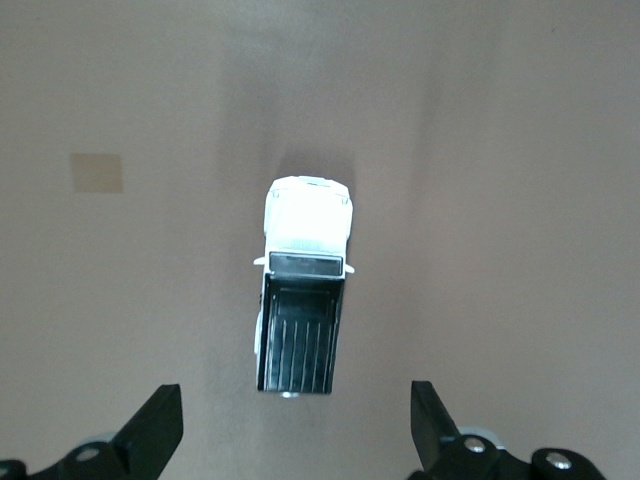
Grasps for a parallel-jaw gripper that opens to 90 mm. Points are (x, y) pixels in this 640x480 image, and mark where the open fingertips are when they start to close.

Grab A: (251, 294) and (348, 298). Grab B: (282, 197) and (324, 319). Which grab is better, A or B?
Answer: A

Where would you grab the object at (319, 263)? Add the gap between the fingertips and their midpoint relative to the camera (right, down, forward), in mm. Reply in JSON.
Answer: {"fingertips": [[247, 274], [356, 278]], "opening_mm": 67, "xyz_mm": [-13, 20, 239]}

